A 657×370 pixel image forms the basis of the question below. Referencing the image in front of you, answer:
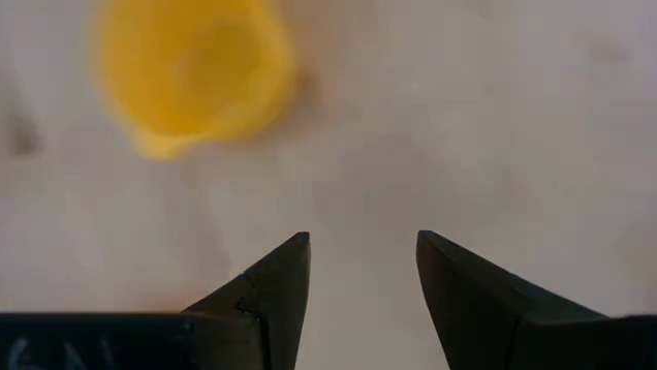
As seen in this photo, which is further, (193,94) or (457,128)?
(193,94)

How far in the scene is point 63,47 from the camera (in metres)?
0.19

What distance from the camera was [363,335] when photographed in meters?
0.17

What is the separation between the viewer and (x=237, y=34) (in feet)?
0.55

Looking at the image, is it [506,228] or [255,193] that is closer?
[506,228]

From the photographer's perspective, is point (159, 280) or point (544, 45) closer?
point (544, 45)

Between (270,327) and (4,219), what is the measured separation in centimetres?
24.3

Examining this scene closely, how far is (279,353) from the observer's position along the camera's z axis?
6.8cm

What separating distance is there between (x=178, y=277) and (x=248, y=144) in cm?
8.7

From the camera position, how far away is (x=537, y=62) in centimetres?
14.2

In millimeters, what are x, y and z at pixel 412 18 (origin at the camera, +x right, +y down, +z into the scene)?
(38, -75, 150)

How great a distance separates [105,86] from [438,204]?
188 millimetres

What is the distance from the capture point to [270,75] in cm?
16.6

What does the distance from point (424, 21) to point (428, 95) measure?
0.108ft

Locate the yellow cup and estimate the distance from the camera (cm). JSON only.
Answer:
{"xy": [194, 70], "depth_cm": 17.4}

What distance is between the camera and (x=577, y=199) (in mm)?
144

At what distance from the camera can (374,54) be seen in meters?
0.15

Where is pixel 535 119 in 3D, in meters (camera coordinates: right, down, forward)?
(0.091, -0.029, 0.145)
